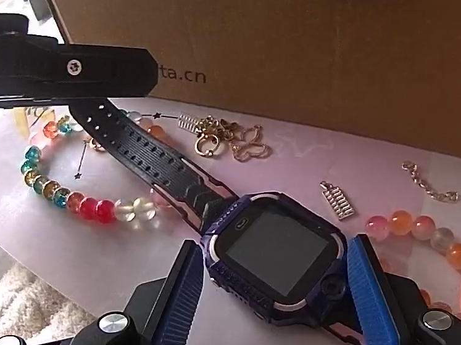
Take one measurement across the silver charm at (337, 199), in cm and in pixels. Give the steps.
Real size ≈ 2.1 cm
Edge pixels: (325, 181), (349, 218)
Apparent size = sqrt((349 - 325)^2 + (218 - 181)^2) = 44 px
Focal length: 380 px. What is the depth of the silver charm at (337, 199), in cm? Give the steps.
Depth = focal length * real size / apparent size = 380 * 2.1 / 44 = 18.1 cm
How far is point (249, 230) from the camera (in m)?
0.148
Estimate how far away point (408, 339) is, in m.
0.074
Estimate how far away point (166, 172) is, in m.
0.171
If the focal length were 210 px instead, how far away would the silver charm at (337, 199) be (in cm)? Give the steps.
Depth = focal length * real size / apparent size = 210 * 2.1 / 44 = 10.0 cm
